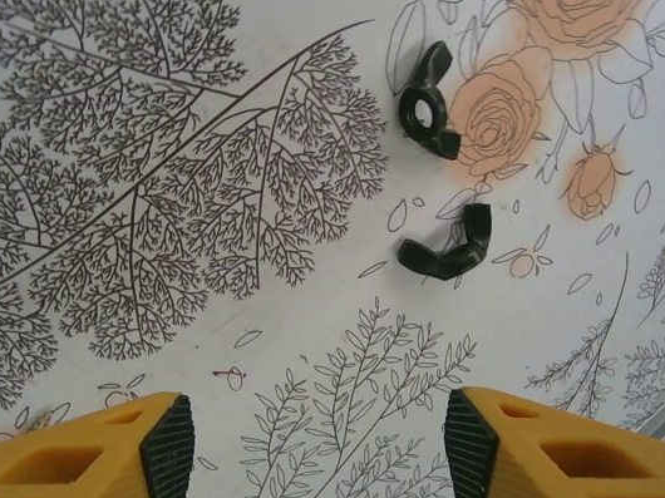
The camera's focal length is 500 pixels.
- point column 319, row 136 camera distance: 4 inches
- point column 595, row 414 depth (from camera): 7 inches
- nearer item, point column 180, row 60 vs point column 284, row 482: point column 180, row 60
- farther from viewpoint point column 162, row 119 vs point column 367, row 272: point column 367, row 272
- point column 232, row 88 depth: 4 inches
